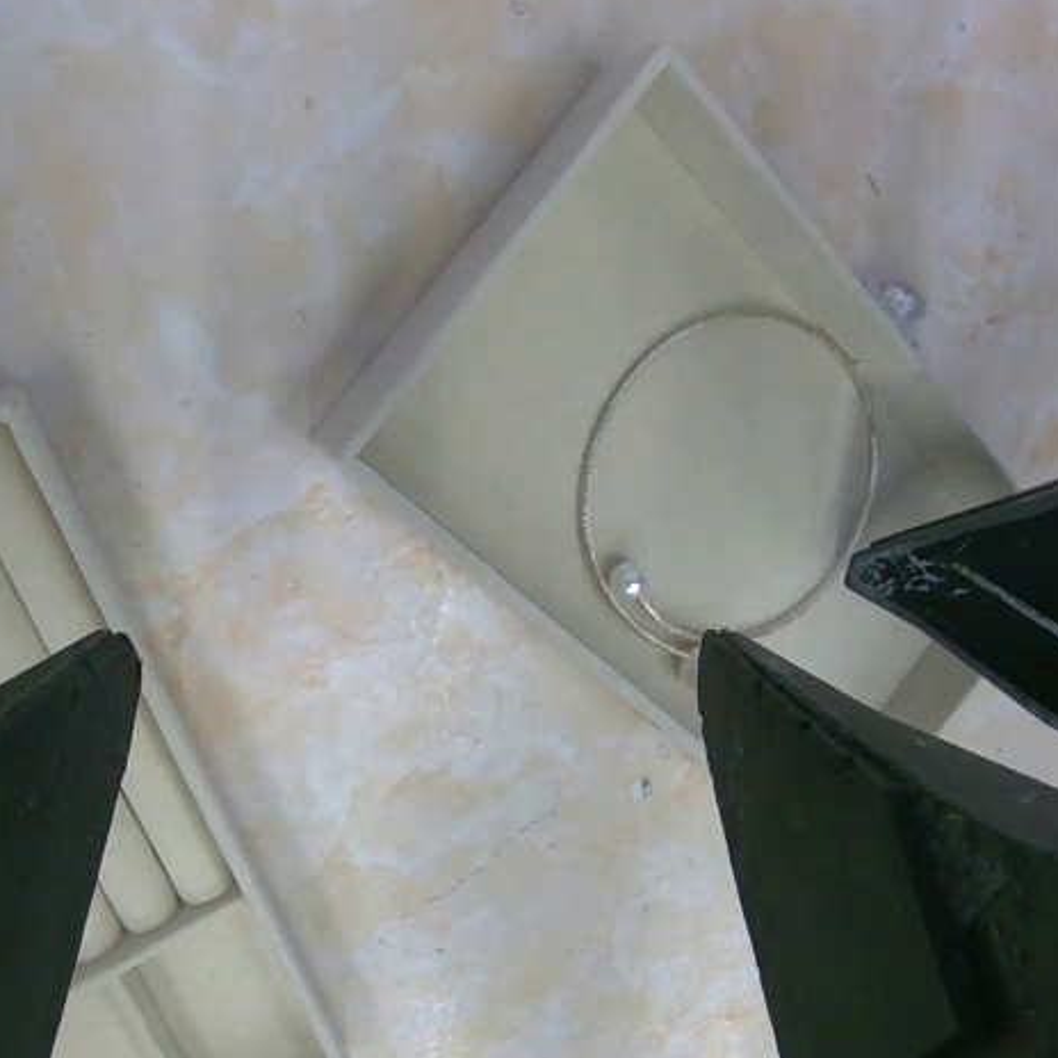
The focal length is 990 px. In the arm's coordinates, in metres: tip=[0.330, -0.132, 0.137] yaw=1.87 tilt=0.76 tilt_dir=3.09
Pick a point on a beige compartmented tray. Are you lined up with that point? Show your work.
Beige compartmented tray: at (641, 233)
Spot straight below the gripper: (268, 529)
Gap right in the image ~ 0.108 m
Gap up in the image ~ 0.082 m
Image right, in the arm's axes = (cos(yaw), sin(yaw)) = (cos(1.87), sin(1.87)) = (-0.295, 0.956)
Image up, in the arm's axes = (-sin(yaw), cos(yaw)) = (-0.956, -0.295)
Move = gap right * image right + gap up * image up = 0.108 * (-0.295, 0.956) + 0.082 * (-0.956, -0.295) = (-0.110, 0.079) m
Goal = tip + move = (0.330, -0.132) + (-0.110, 0.079) = (0.220, -0.053) m
Length of the move = sqrt((-0.110)**2 + 0.079**2) = 0.135 m
Lined up (within 0.02 m)? 0.135 >= 0.02, so no
